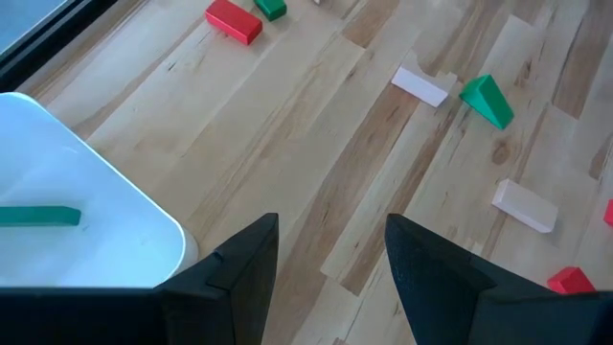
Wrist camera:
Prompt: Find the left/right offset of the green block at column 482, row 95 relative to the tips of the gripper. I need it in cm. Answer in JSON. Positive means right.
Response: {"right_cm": 18.6}

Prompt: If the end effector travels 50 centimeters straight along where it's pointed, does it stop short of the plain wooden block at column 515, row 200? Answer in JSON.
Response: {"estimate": false}

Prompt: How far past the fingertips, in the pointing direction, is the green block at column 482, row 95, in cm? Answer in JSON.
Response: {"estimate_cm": 26.3}

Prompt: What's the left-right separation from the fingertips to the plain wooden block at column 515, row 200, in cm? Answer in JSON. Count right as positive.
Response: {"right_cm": 20.6}

